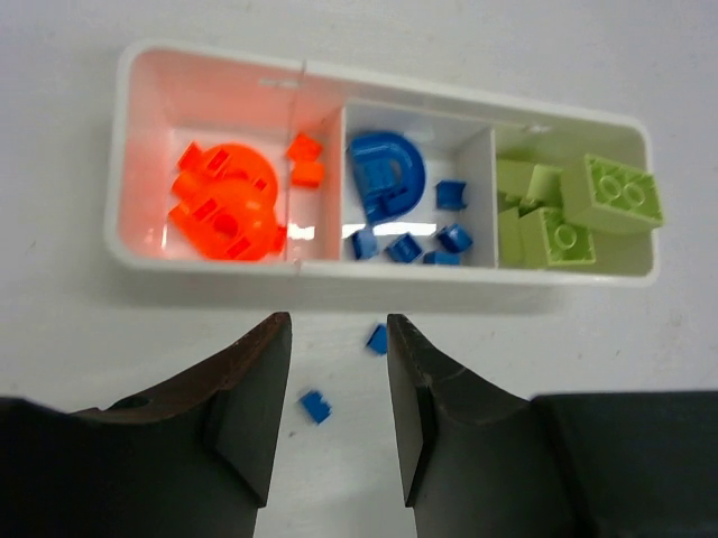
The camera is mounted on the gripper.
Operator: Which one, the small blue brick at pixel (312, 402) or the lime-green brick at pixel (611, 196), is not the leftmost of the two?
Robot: the lime-green brick
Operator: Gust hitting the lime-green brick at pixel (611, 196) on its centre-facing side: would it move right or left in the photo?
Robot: right
